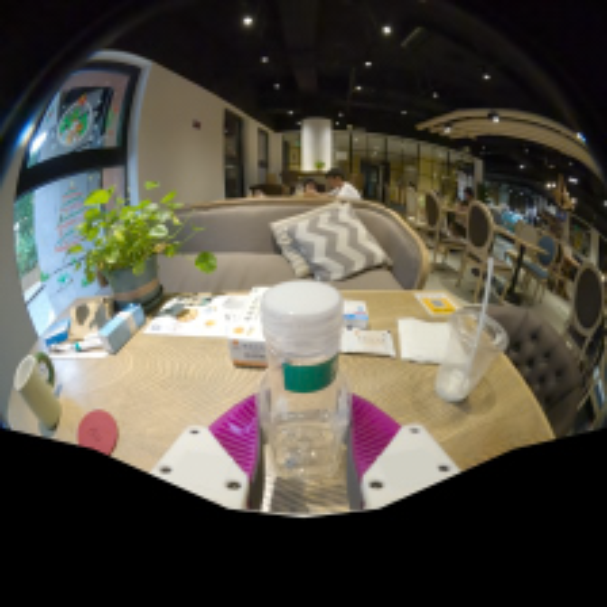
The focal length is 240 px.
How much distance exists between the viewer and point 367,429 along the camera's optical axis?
0.334ft

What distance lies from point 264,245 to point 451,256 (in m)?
3.193

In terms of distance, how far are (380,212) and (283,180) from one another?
146.88 inches

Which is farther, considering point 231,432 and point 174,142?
point 174,142

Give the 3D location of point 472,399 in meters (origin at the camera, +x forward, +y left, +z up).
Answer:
(0.253, -0.243, -0.140)

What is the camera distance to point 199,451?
7.8 cm

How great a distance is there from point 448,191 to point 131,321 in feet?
23.368

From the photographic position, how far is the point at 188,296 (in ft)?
1.674

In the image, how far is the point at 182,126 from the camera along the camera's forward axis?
1.661 meters

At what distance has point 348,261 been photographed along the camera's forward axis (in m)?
1.110

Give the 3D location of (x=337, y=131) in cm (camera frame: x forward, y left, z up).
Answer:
(467.4, -82.4, 422.2)

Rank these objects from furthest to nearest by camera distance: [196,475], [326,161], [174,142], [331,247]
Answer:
[326,161] → [174,142] → [331,247] → [196,475]

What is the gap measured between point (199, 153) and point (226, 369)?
9.366 feet

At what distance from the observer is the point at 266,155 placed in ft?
16.654

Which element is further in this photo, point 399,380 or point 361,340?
point 361,340

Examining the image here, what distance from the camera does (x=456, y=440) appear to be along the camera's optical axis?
0.203 metres

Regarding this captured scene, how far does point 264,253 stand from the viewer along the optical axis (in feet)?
4.529

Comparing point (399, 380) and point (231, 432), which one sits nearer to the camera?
point (231, 432)

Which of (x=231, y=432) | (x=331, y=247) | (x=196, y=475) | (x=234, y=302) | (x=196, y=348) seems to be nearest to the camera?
(x=196, y=475)

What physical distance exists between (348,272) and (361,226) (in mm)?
287

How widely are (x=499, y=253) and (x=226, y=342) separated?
172.88 inches

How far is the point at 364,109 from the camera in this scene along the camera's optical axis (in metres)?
3.831

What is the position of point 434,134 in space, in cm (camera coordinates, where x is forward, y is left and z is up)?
(413.3, -335.9, 432.2)
